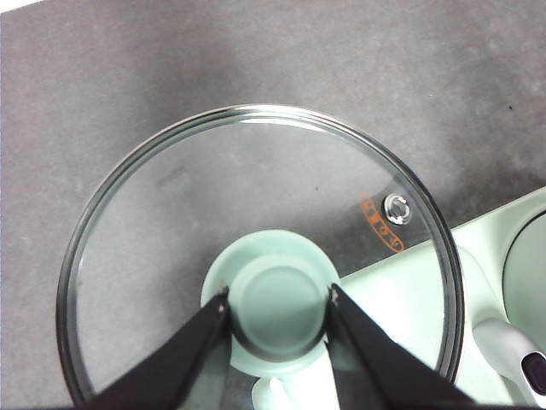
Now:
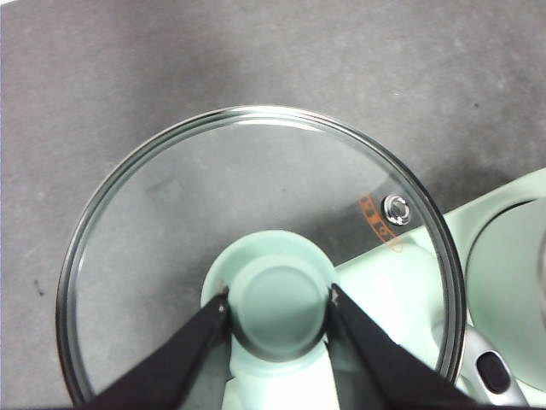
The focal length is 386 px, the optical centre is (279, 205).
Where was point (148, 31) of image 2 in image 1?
[184, 28]
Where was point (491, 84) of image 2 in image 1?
[526, 86]
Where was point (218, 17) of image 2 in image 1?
[254, 15]
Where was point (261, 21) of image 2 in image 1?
[296, 20]
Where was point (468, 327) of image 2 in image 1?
[513, 328]
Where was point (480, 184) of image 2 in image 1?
[514, 186]
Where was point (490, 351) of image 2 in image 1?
[536, 352]
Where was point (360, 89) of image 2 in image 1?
[394, 89]
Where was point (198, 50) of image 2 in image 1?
[233, 48]
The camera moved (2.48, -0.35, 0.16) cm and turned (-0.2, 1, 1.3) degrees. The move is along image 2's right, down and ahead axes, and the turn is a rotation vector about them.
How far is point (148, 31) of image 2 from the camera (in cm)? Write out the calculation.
In image 1: (184, 28)
Lens distortion: small
Corrected for the turn = (184, 28) rotated by (0.2, -1, -1.3) degrees = (173, 28)
Parallax in x = 173 - 148 = 25 px
Pixels from centre = 173 - 279 = -106 px
Depth = (focal length · move right - pixels from centre · move ahead) / parallax = (386 · 2.48 - (-106) · 0.16) / 25 = (957.28 - (-16.96)) / 25 = 974.24 / 25 = 39.0 cm
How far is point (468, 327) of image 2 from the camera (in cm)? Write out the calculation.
In image 1: (513, 328)
Lens distortion: small
Corrected for the turn = (513, 328) rotated by (0.2, -1, -1.3) degrees = (506, 320)
Parallax in x = 506 - 468 = 38 px
Pixels from centre = 506 - 279 = 227 px
Depth = (focal length · move right - pixels from centre · move ahead) / parallax = (386 · 2.48 - 227 · 0.16) / 38 = (957.28 - 36.32) / 38 = 920.96 / 38 = 24.2 cm
